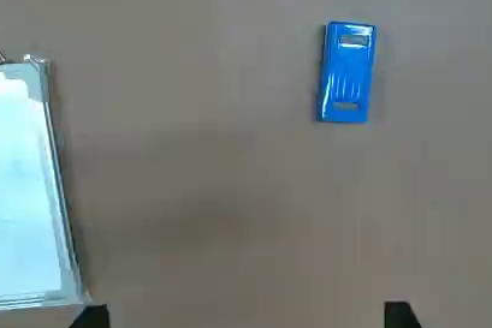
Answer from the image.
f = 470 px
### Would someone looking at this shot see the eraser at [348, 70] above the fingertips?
Yes.

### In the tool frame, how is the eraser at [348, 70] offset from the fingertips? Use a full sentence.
The TCP reaches the eraser at [348, 70] after a tool-frame translation of 3.3 inches to the right, 3.6 inches up and 14.4 inches forward.

